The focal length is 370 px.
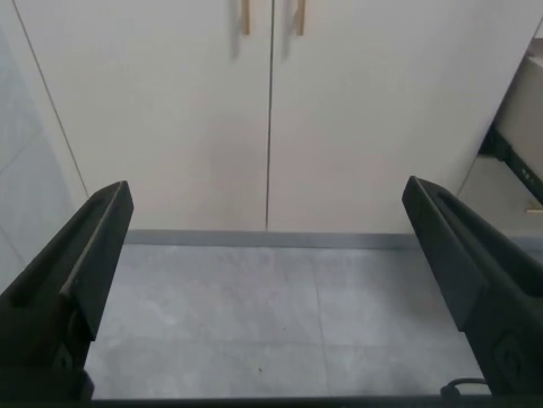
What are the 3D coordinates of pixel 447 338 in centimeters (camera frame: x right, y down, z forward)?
(37.0, 28.4, 80.3)

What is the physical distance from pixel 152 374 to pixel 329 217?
0.495 meters

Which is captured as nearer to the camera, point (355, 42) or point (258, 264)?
point (355, 42)

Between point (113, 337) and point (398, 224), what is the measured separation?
26.41 inches

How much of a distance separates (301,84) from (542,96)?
0.365 meters

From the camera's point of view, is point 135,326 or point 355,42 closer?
point 355,42

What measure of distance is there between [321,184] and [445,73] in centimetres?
29.1

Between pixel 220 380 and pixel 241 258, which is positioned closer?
pixel 220 380

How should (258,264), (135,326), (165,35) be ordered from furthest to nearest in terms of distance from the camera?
(258,264) > (135,326) > (165,35)

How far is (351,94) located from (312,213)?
28.4cm

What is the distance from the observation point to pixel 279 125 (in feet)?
2.217

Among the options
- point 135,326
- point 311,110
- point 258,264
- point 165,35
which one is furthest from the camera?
point 258,264

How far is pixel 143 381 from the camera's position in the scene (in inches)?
27.14

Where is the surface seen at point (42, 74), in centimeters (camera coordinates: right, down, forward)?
(-38.8, -22.0, 59.1)

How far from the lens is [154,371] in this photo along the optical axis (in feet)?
2.310

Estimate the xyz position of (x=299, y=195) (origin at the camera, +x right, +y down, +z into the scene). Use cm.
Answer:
(5.6, -1.8, 79.2)

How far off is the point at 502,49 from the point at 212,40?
0.453m

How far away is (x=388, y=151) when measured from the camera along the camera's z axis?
0.722 metres

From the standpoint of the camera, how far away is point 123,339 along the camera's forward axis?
2.444 ft

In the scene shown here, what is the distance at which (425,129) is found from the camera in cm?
69.4

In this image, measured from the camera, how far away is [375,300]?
0.857 m

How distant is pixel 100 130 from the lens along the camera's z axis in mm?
668

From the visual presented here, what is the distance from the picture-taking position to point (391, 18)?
56.1 centimetres
